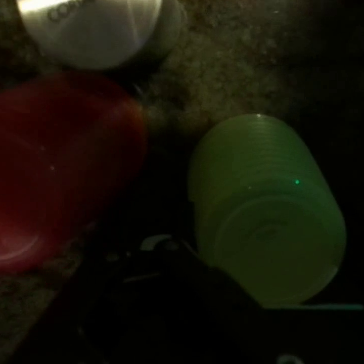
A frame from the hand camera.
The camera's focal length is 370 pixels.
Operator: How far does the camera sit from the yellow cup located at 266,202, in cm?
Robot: Roughly 12.6 cm from the viewpoint.
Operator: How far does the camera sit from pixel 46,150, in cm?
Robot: Roughly 12.5 cm from the viewpoint.
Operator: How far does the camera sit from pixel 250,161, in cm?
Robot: Roughly 14.2 cm from the viewpoint.
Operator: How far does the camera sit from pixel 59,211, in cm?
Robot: Roughly 12.6 cm from the viewpoint.
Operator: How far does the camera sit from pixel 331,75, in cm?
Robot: Roughly 19.8 cm from the viewpoint.
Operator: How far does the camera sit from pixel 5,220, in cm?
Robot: Roughly 12.4 cm from the viewpoint.
